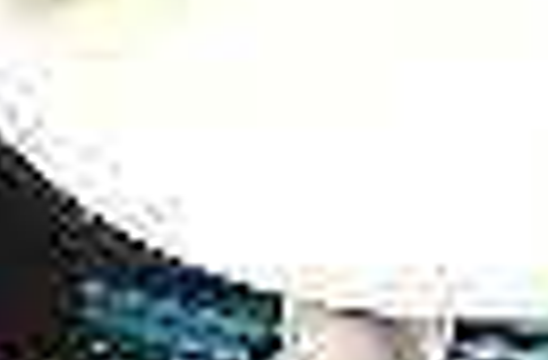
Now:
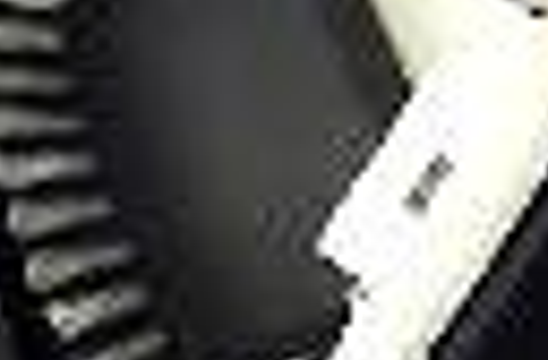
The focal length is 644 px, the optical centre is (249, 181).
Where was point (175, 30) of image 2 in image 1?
out of view
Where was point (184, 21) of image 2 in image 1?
out of view
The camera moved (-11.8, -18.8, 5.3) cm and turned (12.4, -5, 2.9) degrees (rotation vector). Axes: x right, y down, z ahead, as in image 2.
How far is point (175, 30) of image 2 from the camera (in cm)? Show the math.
Same point in image 1: out of view, so can't triangulate
Estimated depth ≈ 49.0 cm
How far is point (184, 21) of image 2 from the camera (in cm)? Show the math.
Same point in image 1: out of view, so can't triangulate
Estimated depth ≈ 48.5 cm
